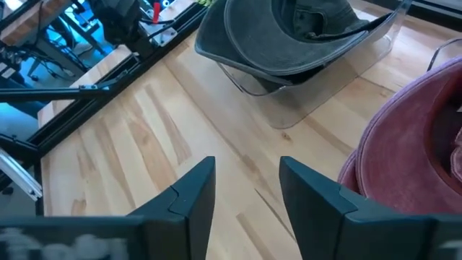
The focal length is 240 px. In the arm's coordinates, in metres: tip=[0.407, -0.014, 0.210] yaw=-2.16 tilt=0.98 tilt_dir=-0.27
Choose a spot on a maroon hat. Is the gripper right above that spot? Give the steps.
Maroon hat: at (411, 145)
Where the gripper would land: (317, 231)
Offset right in the image ~ 0.097 m
Offset up in the image ~ 0.047 m
Image right, in the arm's axes = (cos(yaw), sin(yaw)) = (cos(-2.16), sin(-2.16)) = (-0.556, -0.831)
Image up, in the arm's axes = (-sin(yaw), cos(yaw)) = (0.831, -0.556)
Move = offset right * image right + offset up * image up = 0.097 * (-0.556, -0.831) + 0.047 * (0.831, -0.556) = (-0.015, -0.107) m
Target = tip + move = (0.407, -0.014) + (-0.015, -0.107) = (0.392, -0.121) m
Distance to move = sqrt((-0.015)**2 + (-0.107)**2) = 0.108 m
Lined up (within 0.02 m)? 0.108 >= 0.02, so no
